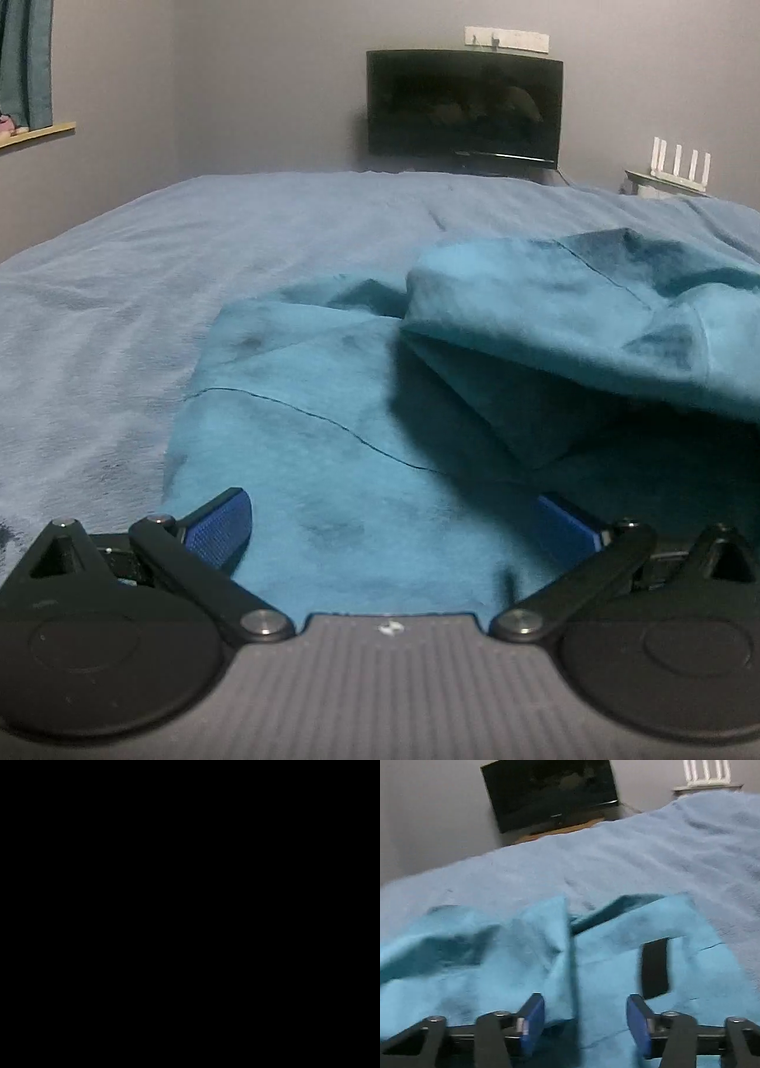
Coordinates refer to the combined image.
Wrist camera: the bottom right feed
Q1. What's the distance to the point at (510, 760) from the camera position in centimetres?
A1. 167.2

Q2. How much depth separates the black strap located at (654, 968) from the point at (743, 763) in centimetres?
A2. 122.9

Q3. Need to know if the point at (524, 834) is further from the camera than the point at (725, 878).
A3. Yes

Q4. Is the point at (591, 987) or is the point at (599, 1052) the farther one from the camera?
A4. point at (591, 987)

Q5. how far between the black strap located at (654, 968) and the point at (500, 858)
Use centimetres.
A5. 77.1

